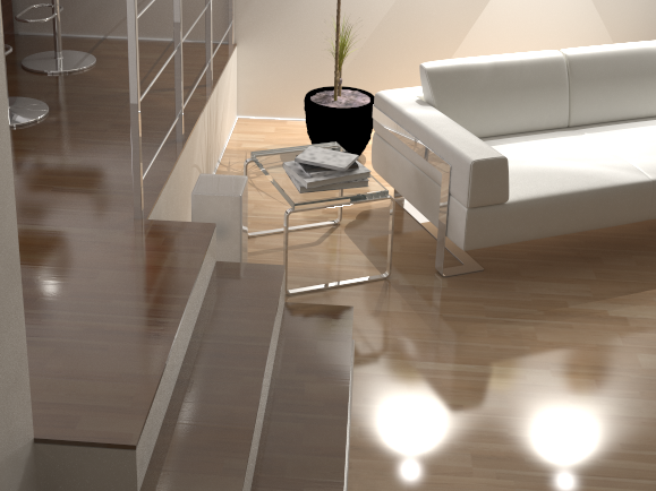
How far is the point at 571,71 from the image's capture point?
4.60 m

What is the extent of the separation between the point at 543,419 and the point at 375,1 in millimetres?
2837

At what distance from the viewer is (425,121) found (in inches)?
164

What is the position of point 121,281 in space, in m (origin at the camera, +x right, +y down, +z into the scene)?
(-0.65, 0.11, 3.15)

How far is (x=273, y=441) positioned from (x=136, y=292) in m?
0.61

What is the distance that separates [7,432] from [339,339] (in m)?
1.40

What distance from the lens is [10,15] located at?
5.45 meters

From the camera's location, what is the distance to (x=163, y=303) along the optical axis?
304 centimetres

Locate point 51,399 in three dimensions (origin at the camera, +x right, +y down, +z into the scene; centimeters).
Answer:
(-71, 39, 261)

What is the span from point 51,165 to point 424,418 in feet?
5.78

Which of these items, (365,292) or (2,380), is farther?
(365,292)

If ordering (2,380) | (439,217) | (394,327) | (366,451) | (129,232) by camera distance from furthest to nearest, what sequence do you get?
(439,217), (394,327), (129,232), (366,451), (2,380)

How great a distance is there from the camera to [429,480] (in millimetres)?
3089

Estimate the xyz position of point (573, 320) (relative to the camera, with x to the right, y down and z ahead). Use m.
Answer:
(0.94, 0.28, 3.91)

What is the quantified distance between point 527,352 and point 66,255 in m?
1.67

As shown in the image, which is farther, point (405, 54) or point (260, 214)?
point (405, 54)

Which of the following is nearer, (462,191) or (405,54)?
(462,191)

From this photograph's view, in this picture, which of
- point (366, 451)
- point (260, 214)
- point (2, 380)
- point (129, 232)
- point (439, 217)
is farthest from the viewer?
point (260, 214)

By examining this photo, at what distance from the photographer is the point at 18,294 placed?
2263 millimetres

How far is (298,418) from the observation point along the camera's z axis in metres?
3.08

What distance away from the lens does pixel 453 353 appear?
12.1 ft

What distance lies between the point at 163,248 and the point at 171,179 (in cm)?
66

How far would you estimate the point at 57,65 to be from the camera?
199 inches
